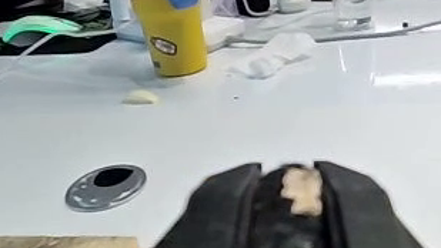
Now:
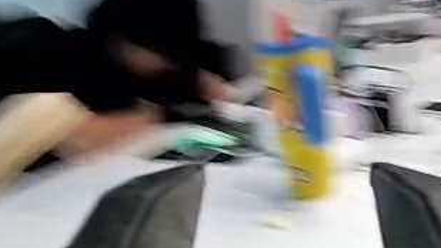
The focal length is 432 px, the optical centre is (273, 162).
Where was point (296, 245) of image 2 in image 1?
[166, 114]
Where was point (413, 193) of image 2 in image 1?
on the gripper
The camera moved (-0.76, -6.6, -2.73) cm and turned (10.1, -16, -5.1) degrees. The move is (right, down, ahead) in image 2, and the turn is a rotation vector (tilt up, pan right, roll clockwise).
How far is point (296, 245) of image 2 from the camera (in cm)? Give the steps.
In image 1: (166, 114)
Lens distortion: small
With the camera's turn undone = (166, 114) rotated by (-10.1, 16, 5.1) degrees = (290, 187)
Shift in y = 187 - 245 = -58 px
Pixels from centre = 187 - 162 = 25 px
Depth = (focal length * move down - pixels from centre * move ahead) / shift = (432 * (-6.6) - 25 * (-2.73)) / (-58) = (-2851.2 - (-68.25)) / (-58) = -2782.95 / (-58) = 48.0 cm
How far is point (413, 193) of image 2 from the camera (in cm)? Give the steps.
In image 1: it moves with the camera, so can't triangulate
Estimated depth ~ 7.6 cm
